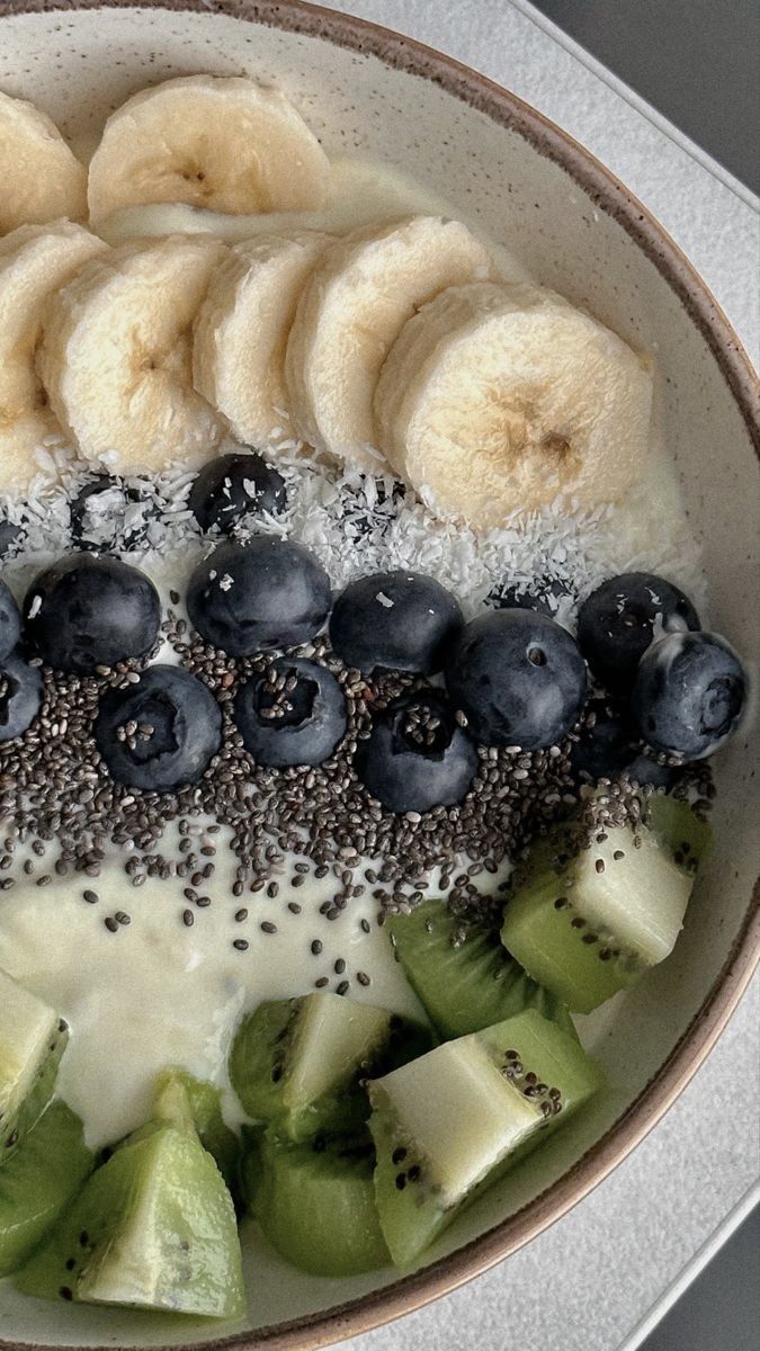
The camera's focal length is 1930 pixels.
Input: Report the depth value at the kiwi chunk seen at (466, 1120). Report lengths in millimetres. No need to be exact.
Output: 210 mm
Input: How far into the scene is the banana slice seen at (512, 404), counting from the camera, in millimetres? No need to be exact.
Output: 230 mm
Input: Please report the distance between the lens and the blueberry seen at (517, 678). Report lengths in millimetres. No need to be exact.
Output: 223 mm
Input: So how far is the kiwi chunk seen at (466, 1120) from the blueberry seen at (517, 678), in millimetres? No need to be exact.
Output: 50 mm
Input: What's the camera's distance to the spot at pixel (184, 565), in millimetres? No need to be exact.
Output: 233 mm
